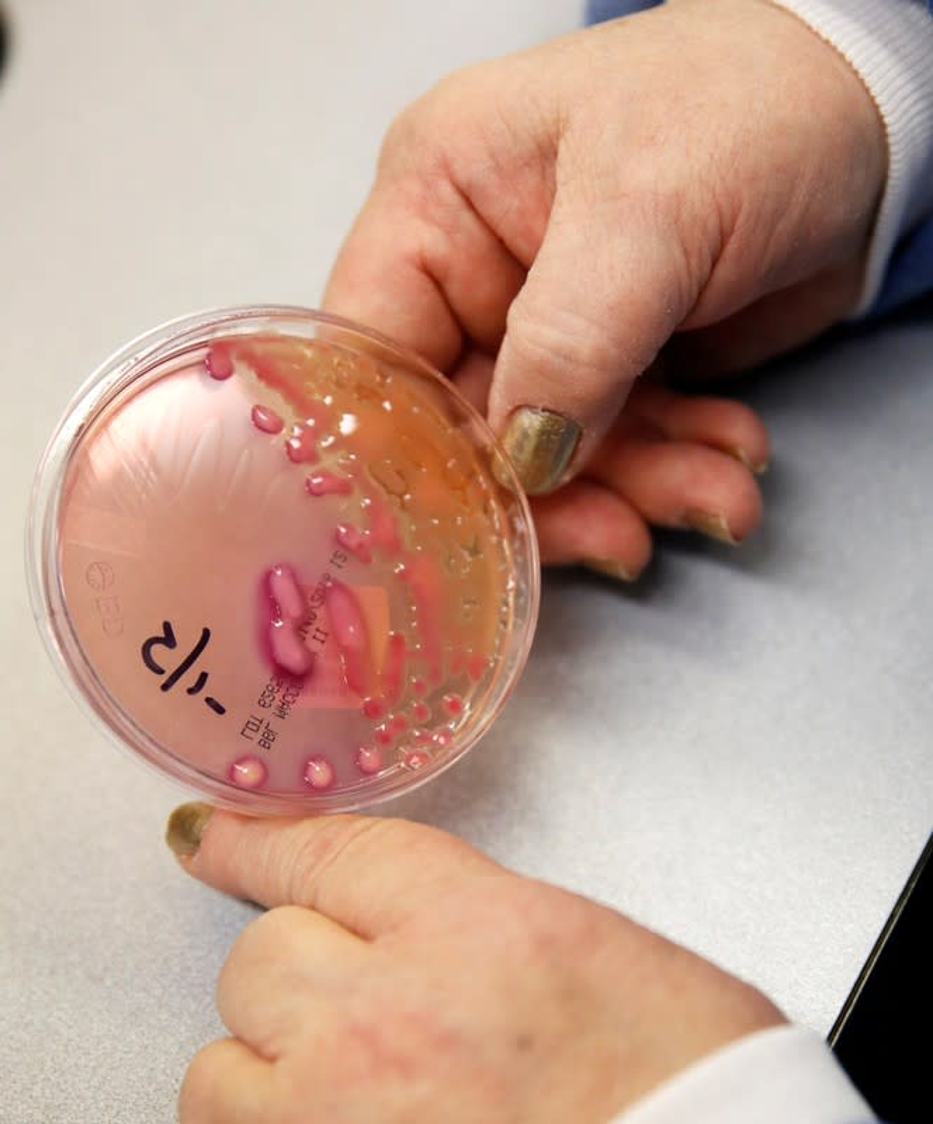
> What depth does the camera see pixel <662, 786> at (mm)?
315
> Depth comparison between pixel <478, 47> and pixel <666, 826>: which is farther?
pixel <478, 47>
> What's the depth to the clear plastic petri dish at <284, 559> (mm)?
293
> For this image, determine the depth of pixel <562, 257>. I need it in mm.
292
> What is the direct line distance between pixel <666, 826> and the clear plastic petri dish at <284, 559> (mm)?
87
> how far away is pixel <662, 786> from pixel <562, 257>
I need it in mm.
100
